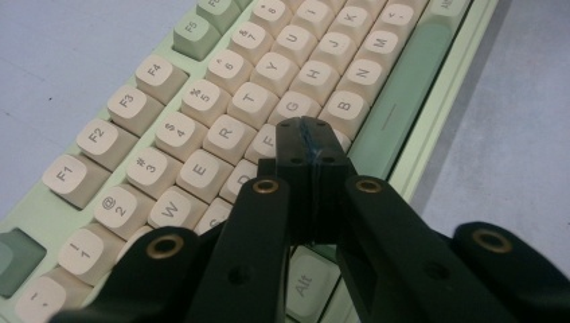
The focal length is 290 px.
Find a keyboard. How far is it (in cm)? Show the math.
Pixel: (202, 121)
Edges: (29, 192), (479, 41)
Span in pixels = sqrt((479 - 29)^2 + (192 - 41)^2) = 475 px
Real span: about 21.4 cm
Depth = focal length * real span / span in pixels = 290 * 21.4 / 475 = 13.1 cm
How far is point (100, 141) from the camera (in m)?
0.120
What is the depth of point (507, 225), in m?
0.121
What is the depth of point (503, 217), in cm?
12.3
